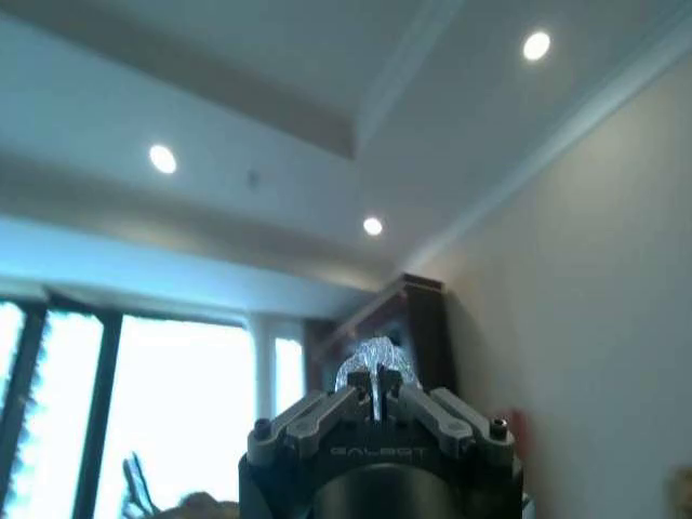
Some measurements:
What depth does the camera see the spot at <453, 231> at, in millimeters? Roughly 2911 mm from the viewpoint.
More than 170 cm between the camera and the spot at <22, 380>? yep
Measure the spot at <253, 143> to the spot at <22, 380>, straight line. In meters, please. The distance is about 2.375 m.
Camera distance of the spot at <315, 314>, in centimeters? Around 376.1 cm.
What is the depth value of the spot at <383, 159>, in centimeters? Close to 237.3 cm.
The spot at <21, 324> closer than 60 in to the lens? nope
